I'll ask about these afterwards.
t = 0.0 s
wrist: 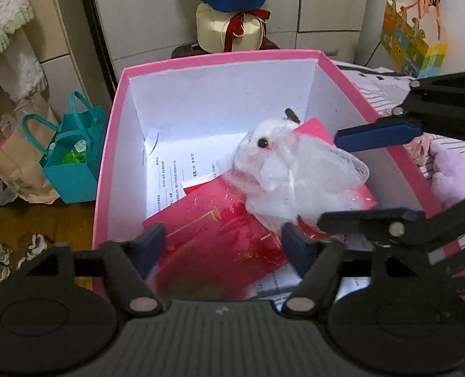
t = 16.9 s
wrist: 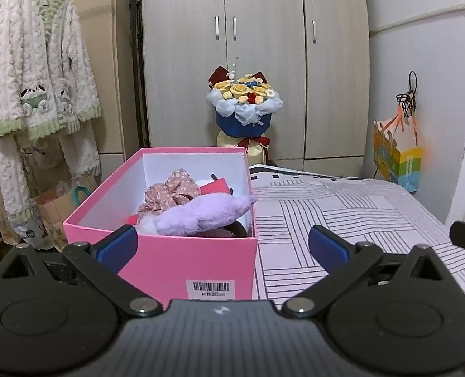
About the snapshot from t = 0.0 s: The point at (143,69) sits 228 mm from the camera.
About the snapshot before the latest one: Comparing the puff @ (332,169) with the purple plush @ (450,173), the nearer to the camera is the puff.
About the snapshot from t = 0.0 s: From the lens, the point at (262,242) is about 190 mm away.
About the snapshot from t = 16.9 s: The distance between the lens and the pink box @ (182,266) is 252 mm.
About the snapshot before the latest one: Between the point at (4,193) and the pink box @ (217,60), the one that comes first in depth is the pink box @ (217,60).
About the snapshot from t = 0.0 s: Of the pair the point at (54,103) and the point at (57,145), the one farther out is the point at (54,103).
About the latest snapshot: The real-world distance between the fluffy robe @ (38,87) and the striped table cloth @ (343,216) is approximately 1028 mm.
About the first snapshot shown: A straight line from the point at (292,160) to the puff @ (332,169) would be 25 mm long.
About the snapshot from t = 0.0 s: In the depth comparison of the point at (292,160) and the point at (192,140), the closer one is the point at (292,160).
